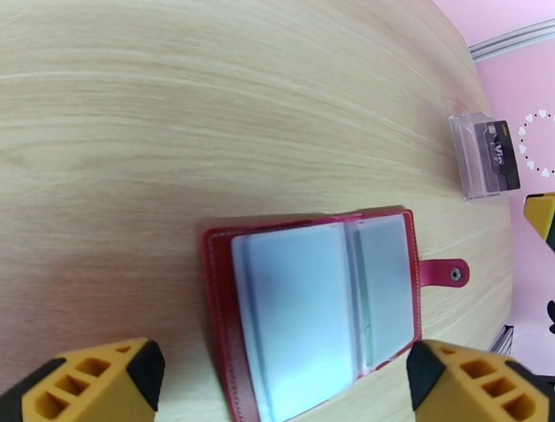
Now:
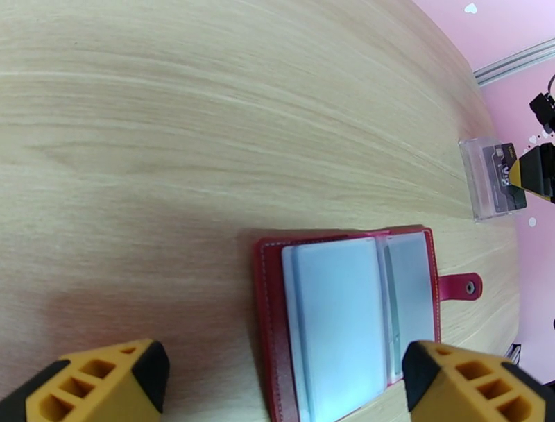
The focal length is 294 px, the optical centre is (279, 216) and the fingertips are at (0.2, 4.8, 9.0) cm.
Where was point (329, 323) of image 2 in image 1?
[287, 315]
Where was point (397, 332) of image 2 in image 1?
[369, 322]
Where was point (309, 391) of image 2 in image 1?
[267, 386]
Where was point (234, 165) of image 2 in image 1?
[184, 151]
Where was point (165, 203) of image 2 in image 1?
[112, 197]
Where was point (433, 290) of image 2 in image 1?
[412, 276]
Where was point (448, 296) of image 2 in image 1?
[430, 282]
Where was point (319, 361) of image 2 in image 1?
[276, 352]
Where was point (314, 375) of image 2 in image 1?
[272, 370]
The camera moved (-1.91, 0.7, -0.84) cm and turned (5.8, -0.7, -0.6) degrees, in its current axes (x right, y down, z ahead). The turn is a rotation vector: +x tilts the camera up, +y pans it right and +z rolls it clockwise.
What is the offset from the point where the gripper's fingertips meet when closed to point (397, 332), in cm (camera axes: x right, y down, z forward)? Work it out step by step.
In image 1: (369, 322)
Lens distortion: too large to triangulate
Depth ≈ 16.0 cm
Right of the camera ≈ 7.3 cm
Down from the camera ≈ 7.2 cm
From the fingertips = (right, down, depth) − fingertips = (7.3, 7.2, 16.0) − (0.2, 4.8, 9.0) = (7.1, 2.4, 7.0) cm
Would closing now pinch that exact spot? no
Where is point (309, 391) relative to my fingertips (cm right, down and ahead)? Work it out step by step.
In image 1: (267, 386)
Lens distortion: too large to triangulate
Depth ≈ 11.9 cm
Right of the camera ≈ 1.4 cm
Down from the camera ≈ 8.3 cm
From the fingertips = (right, down, depth) − fingertips = (1.4, 8.3, 11.9) − (0.2, 4.8, 9.0) = (1.2, 3.5, 2.9) cm
Would closing now pinch that exact spot? no
